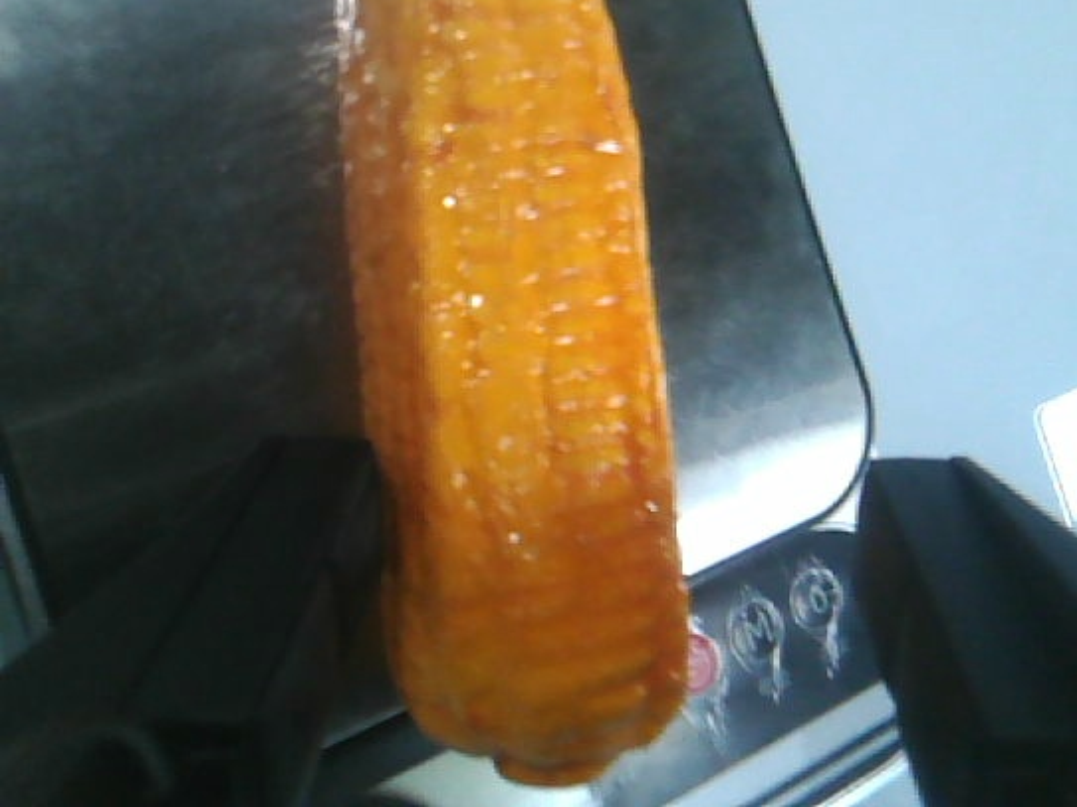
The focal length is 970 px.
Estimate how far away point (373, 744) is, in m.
0.157
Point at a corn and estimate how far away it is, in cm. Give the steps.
Location: (512, 375)
Edges: (360, 330), (652, 301)
Span in pixels = sqrt((652 - 360)^2 + (330 - 301)^2) = 293 px
Real span ≈ 3.9 cm
Depth = focal length * real span / span in pixels = 970 * 3.9 / 293 = 12.9 cm
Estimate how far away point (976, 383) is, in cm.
24.8
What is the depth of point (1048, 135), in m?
0.269
